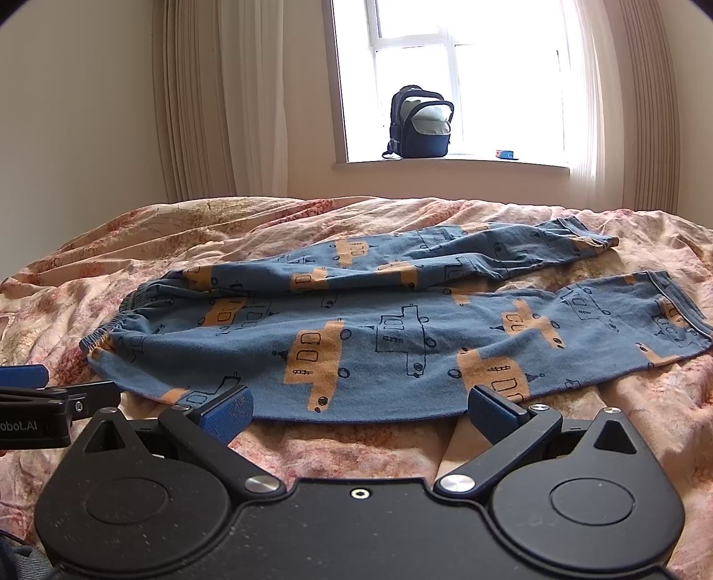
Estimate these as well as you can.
Guess how far point (x=334, y=64) is from the lens.
(a) 81.3 cm (b) 149.5 cm (c) 274.8 cm (d) 44.3 cm

(b) 149.5 cm

Distance, point (x=334, y=64) to point (x=234, y=420)?
(a) 1848.2 cm (b) 415.0 cm (c) 875.7 cm (d) 196.6 cm

(d) 196.6 cm

What depth would a depth sensor at the camera report for point (x=175, y=263)?
(a) 75.4 cm (b) 112.2 cm (c) 167.0 cm (d) 50.7 cm

(d) 50.7 cm

Depth of point (x=270, y=220) from the viewer?
(a) 93.7 cm (b) 60.5 cm

(b) 60.5 cm

What's nearer the camera in this picture, point (x=506, y=180) or point (x=456, y=223)?
(a) point (x=456, y=223) (b) point (x=506, y=180)

(a) point (x=456, y=223)

